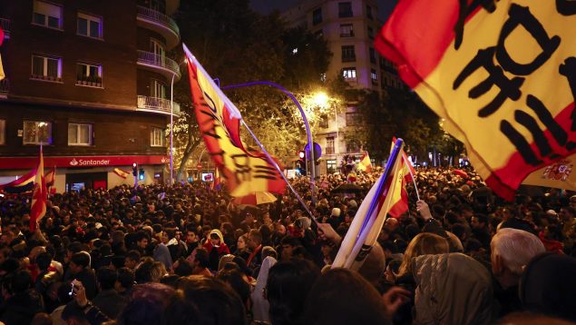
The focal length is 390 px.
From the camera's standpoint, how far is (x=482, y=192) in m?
10.6

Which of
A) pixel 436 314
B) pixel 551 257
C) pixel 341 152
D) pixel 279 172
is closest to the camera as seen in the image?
pixel 551 257

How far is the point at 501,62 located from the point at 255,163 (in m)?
4.12

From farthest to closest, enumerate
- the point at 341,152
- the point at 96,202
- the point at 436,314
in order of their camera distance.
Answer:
the point at 341,152 → the point at 96,202 → the point at 436,314

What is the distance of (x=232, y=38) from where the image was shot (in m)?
30.0

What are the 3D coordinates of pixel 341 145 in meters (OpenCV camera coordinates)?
(7.32, -2.30, 53.19)

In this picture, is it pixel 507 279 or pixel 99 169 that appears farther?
pixel 99 169

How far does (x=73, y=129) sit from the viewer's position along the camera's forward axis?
2394 centimetres

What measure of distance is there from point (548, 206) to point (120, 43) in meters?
25.4

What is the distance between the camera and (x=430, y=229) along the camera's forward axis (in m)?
5.27

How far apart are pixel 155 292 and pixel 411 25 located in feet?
7.56

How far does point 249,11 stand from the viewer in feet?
100

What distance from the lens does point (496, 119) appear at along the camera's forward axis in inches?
98.8

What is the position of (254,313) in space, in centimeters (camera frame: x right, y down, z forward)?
(-35, 155, 400)

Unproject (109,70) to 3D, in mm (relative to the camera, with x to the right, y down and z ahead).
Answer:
(-11555, -5954, 25141)

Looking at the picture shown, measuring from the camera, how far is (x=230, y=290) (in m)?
1.96

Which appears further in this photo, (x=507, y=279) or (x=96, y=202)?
(x=96, y=202)

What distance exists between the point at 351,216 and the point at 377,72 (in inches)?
2034

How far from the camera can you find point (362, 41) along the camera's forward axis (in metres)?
54.6

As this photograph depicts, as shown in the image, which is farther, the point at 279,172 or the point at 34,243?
the point at 34,243

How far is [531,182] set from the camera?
430 cm

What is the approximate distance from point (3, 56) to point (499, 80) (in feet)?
85.7

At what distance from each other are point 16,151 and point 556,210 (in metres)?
24.9
